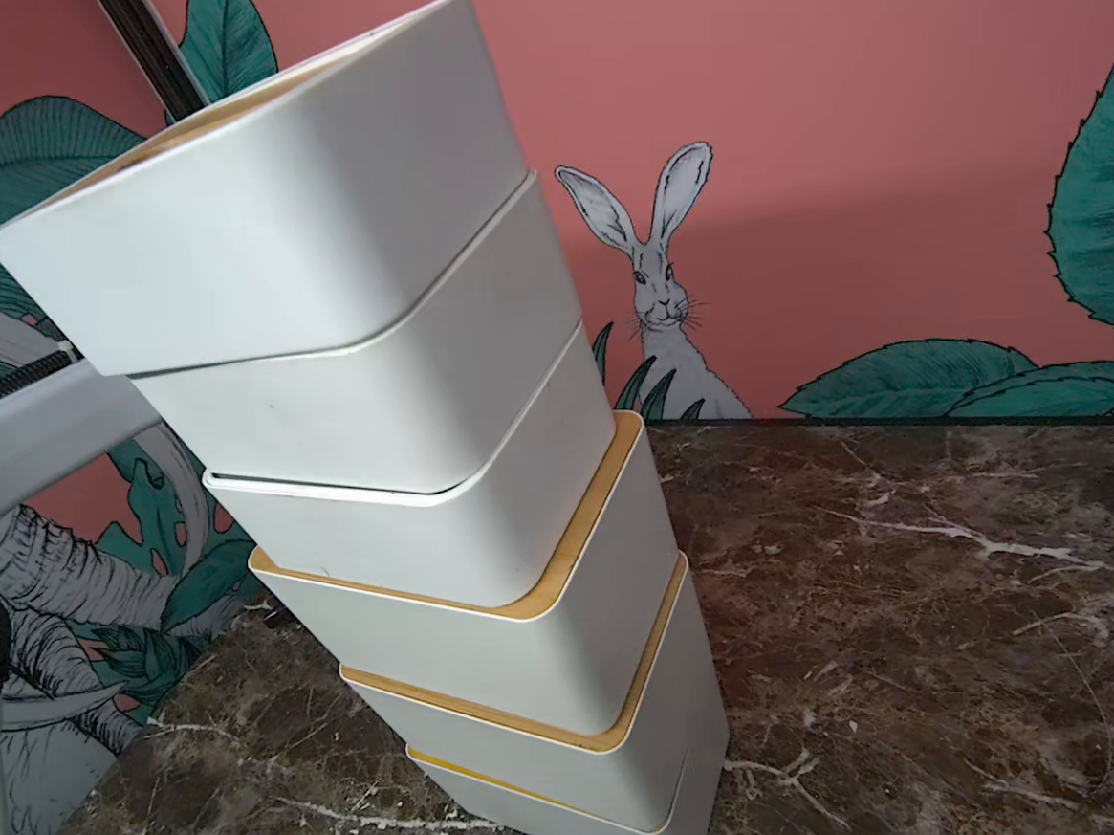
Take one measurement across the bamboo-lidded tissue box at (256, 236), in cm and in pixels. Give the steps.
Actual size: about 18.6 cm
Opposite edges: (62, 330), (507, 116)
Apparent size = sqrt((507 - 62)^2 + (330 - 116)^2) = 494 px
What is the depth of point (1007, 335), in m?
0.581
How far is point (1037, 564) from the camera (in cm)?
50.2
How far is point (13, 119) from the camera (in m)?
0.656
